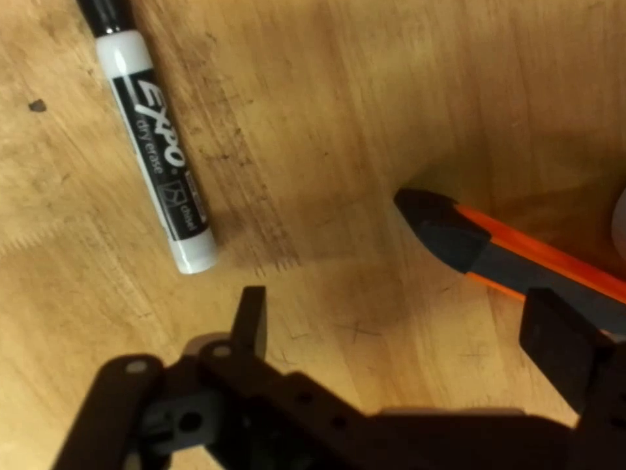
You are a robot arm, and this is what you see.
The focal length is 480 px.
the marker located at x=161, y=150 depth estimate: 0.18 m
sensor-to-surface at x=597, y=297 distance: 0.19 m
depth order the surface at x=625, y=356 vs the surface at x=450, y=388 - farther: The surface at x=450, y=388
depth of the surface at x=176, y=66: 0.18 m
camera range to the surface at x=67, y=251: 0.21 m
